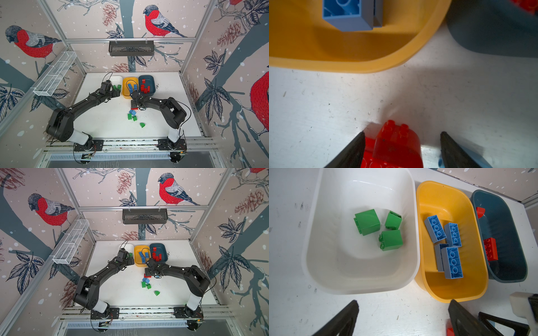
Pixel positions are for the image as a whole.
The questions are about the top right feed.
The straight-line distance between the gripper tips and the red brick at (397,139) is 0.9cm.
